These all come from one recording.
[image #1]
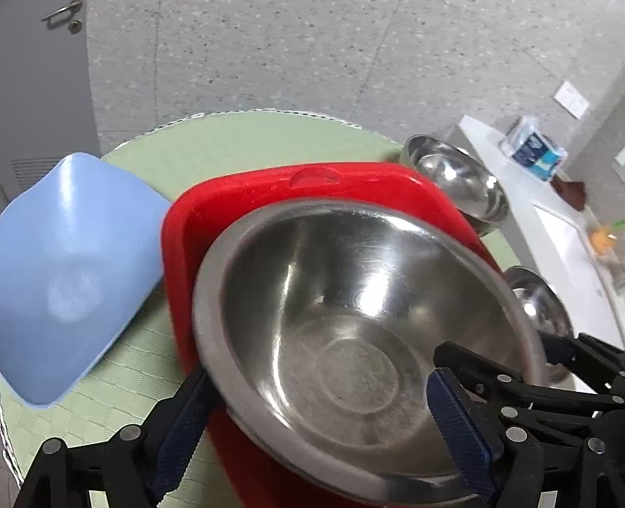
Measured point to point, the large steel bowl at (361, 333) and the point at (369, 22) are 37 in apart.
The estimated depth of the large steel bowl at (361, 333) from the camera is 8 in.
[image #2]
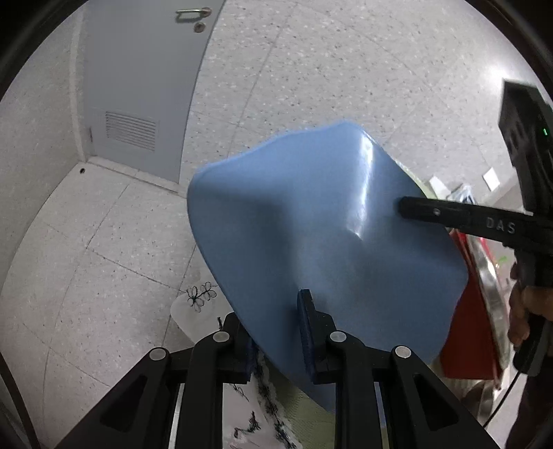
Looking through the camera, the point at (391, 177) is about 8 in away.
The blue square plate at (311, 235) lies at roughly 8 in from the camera.
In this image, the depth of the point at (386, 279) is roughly 8 in.
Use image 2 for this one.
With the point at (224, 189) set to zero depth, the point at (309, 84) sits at 26 in.
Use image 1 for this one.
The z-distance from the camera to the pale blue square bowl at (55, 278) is 10 in.
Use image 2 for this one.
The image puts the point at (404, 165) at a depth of 40 in.
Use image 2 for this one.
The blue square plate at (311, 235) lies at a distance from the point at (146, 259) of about 42 in.
